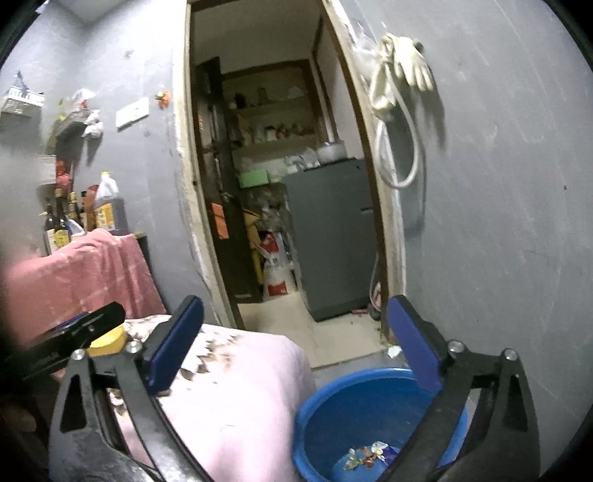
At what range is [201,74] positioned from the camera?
54.44 inches

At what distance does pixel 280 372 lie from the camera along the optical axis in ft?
1.08

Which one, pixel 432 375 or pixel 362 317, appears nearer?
pixel 432 375

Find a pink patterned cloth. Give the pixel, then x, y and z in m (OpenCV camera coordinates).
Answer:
[237, 400], at (-0.080, 0.238, 0.259)

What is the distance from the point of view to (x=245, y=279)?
1.66 metres

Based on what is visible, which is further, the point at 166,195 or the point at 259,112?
the point at 259,112

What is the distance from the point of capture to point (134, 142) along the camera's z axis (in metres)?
0.69

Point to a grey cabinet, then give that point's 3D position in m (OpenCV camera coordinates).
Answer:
(334, 237), at (0.219, 0.010, 1.169)

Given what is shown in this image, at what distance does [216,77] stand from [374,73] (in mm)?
1386

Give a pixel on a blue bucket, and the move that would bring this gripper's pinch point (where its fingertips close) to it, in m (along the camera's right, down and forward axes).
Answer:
(370, 418), offset (0.167, 0.357, 0.222)

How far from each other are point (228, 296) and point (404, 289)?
2.362ft

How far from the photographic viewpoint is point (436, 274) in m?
0.72

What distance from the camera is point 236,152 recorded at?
1935mm

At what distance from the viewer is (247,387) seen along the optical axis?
286 mm

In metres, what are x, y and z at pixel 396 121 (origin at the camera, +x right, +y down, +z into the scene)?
(0.383, -0.418, 0.697)

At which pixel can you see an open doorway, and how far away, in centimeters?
(289,185), 110.8 centimeters

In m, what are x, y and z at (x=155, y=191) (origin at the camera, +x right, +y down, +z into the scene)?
(-0.512, -0.166, 0.734)

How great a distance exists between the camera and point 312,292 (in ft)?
4.00

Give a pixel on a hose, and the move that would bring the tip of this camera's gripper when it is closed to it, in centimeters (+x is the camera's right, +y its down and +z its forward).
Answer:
[416, 148], offset (40.9, -32.6, 50.7)

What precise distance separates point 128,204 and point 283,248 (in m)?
1.20

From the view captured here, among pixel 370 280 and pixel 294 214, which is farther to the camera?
pixel 370 280

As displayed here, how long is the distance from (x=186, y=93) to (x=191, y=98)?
3.9 cm
